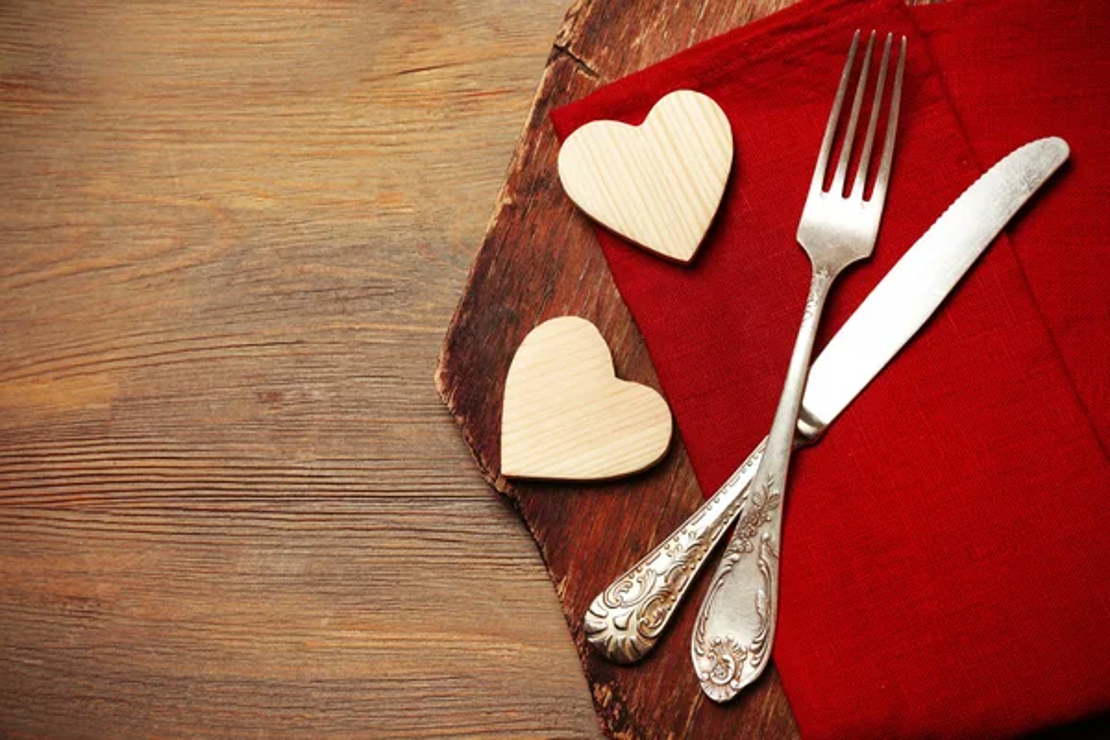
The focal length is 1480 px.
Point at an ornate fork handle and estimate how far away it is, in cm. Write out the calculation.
Location: (757, 541)
Endpoints: (716, 700), (824, 267)
Apparent size = √((824 − 716)² + (700 − 267)²) = 446 px
True size ≈ 13.0 cm
Depth = focal length × true size ÷ apparent size = 1480 × 13.0 ÷ 446 = 43.1 cm
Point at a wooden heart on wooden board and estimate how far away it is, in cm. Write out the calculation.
Location: (653, 172)
Endpoints: (568, 195), (731, 152)
Apparent size = √((731 − 568)² + (195 − 152)²) = 169 px
True size ≈ 5.2 cm
Depth = focal length × true size ÷ apparent size = 1480 × 5.2 ÷ 169 = 45.5 cm
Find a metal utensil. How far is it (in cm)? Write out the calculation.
Location: (759, 526)
Endpoints: (715, 698), (887, 37)
Apparent size = √((887 − 715)² + (698 − 37)²) = 683 px
True size ≈ 19.9 cm
Depth = focal length × true size ÷ apparent size = 1480 × 19.9 ÷ 683 = 43.1 cm
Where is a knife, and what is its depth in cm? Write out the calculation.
Location: (822, 404)
Endpoints: (639, 659), (1049, 137)
Apparent size = √((1049 − 639)² + (659 − 137)²) = 664 px
True size ≈ 19.4 cm
Depth = focal length × true size ÷ apparent size = 1480 × 19.4 ÷ 664 = 43.2 cm
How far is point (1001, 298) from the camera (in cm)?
43.0
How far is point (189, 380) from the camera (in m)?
0.516
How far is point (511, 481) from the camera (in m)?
0.459
